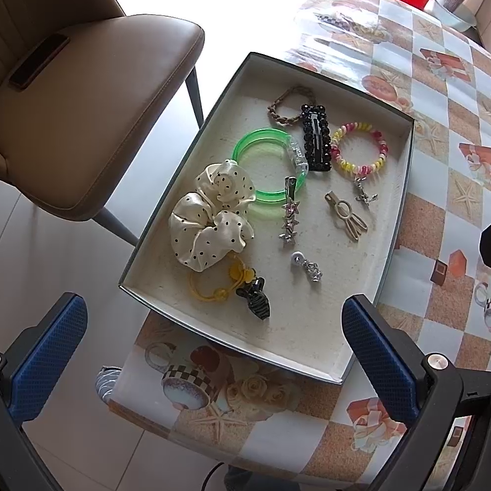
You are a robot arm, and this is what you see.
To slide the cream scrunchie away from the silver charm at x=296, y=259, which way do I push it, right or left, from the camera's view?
left

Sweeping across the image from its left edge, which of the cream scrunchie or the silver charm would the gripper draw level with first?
the cream scrunchie

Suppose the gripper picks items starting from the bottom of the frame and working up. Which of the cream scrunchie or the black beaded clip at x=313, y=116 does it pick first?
the cream scrunchie

